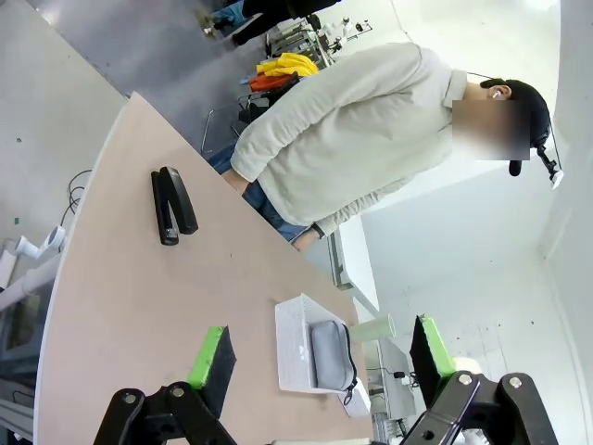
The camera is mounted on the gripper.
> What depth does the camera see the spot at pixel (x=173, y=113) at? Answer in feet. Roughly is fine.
7 feet
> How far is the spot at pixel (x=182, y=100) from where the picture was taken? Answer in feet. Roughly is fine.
7 feet
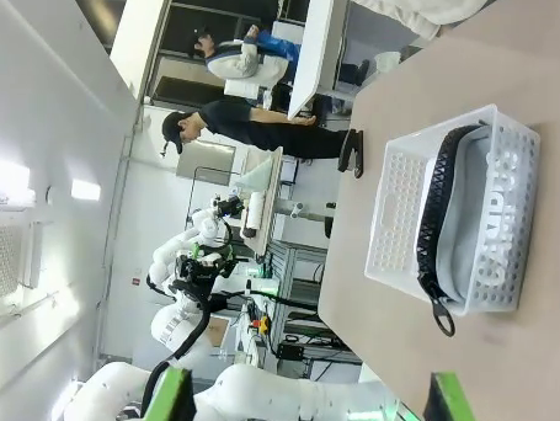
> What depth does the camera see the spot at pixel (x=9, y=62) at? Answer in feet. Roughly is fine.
7 feet
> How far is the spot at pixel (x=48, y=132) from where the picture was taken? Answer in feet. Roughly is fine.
10 feet
